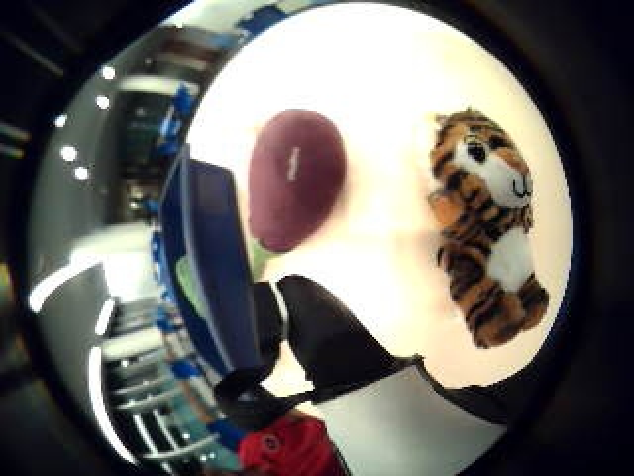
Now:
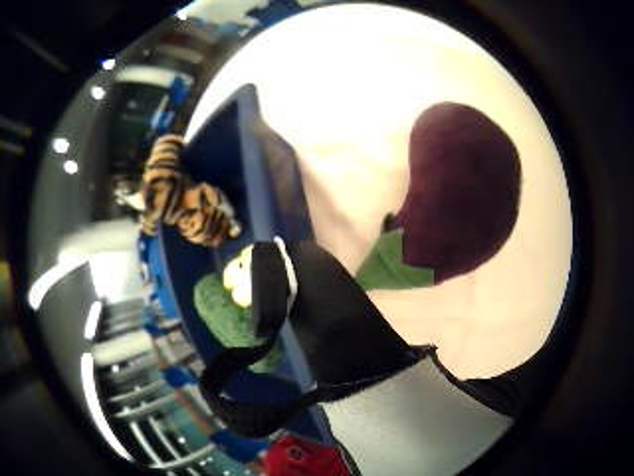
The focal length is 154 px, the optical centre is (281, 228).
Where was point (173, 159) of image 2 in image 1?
moved
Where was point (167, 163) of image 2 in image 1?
moved
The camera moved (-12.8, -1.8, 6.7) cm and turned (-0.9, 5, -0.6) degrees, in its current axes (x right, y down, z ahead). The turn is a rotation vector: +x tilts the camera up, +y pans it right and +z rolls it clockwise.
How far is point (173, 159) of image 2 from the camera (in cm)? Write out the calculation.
Match in image 1: it moved, so can't triangulate
Depth by eye ≈ 14.3 cm
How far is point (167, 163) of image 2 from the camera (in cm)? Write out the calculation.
Match in image 1: it moved, so can't triangulate
Depth by eye ≈ 13.6 cm
